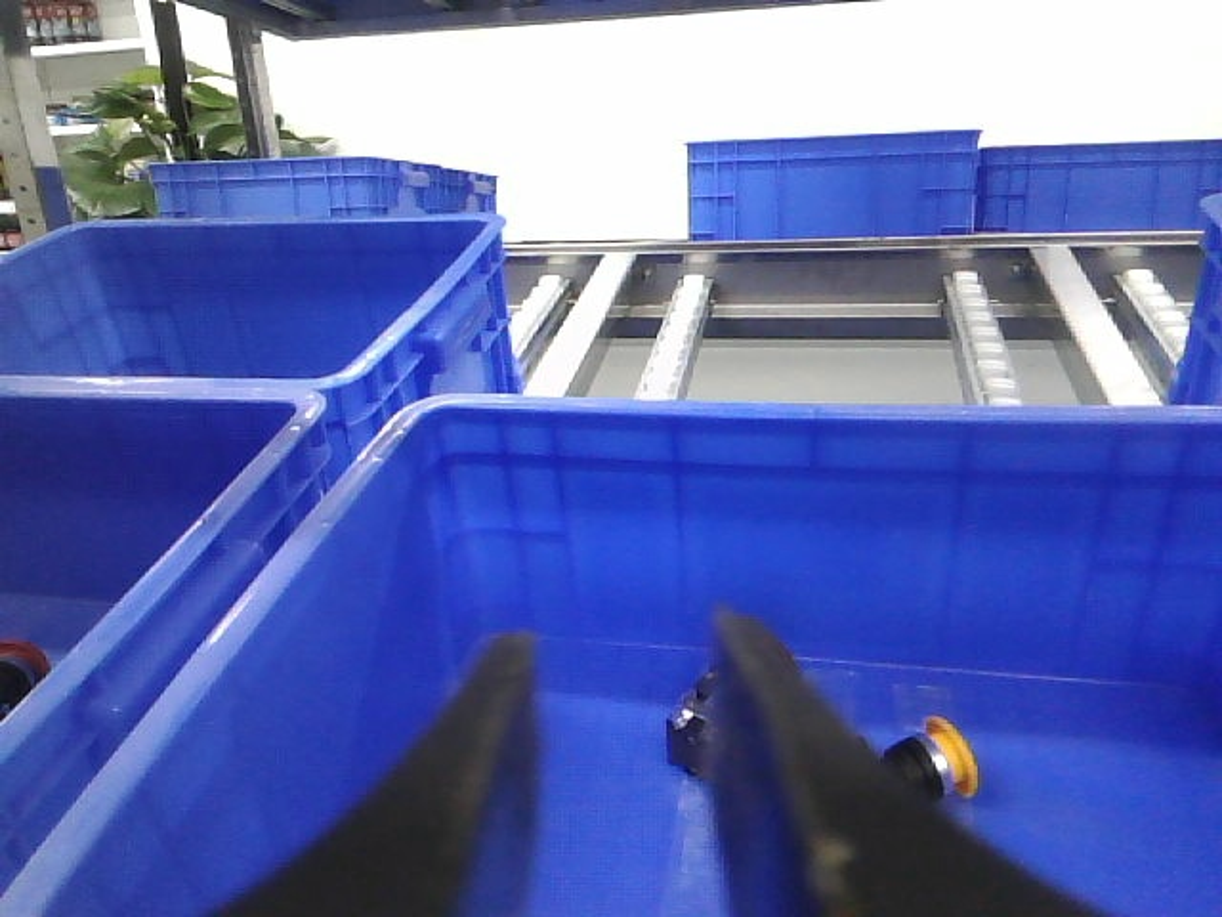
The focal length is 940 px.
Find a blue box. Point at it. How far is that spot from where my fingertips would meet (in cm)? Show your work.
Where the fingertips would meet: pixel (629, 694), depth ≈ 11.7 cm
Blue box: pixel (871, 182), depth ≈ 141.3 cm
Forward = object depth − fingertip depth = 141.3 − 11.7 = 129.6 cm
Right of the fingertips ≈ 39.5 cm
Down from the fingertips ≈ -41.1 cm
Total distance = √(forward² + right² + down²) = √(129.6² + 39.5² + (-41.1)²) = 141.6 cm
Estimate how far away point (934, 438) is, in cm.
44.6
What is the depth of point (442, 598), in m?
0.523
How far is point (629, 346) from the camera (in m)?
1.070
